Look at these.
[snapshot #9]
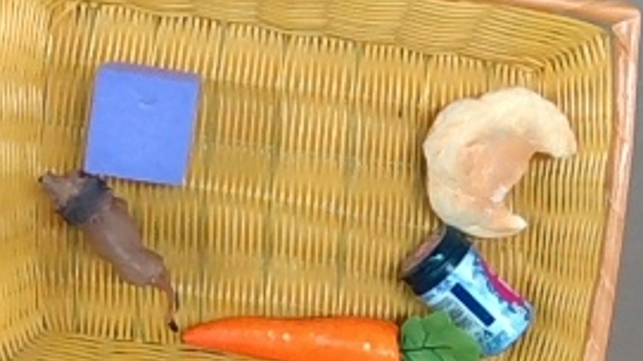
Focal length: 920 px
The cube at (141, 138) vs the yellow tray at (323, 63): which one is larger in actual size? the yellow tray
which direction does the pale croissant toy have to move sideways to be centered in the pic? left
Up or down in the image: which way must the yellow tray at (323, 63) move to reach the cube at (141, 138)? down
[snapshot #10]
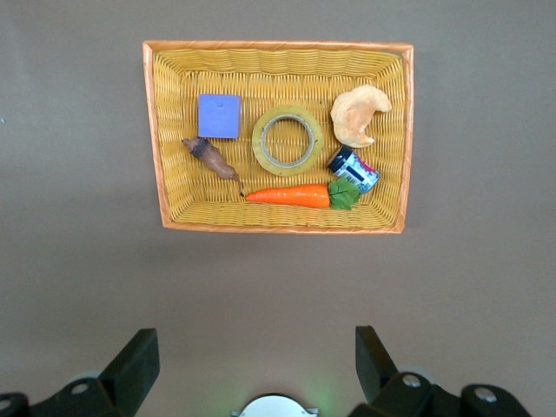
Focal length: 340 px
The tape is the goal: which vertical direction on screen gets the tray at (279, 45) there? down
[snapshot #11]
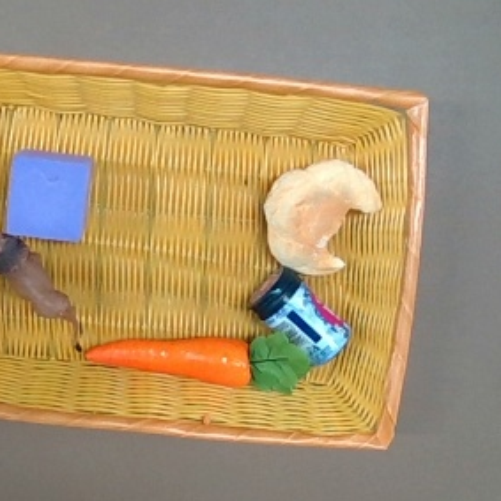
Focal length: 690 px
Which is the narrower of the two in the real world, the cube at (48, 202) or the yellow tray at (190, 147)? the cube
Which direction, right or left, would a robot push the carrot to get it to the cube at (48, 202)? left
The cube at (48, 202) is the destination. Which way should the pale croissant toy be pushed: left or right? left
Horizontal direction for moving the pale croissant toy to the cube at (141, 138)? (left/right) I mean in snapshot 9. left
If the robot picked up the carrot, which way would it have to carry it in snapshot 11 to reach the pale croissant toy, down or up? up
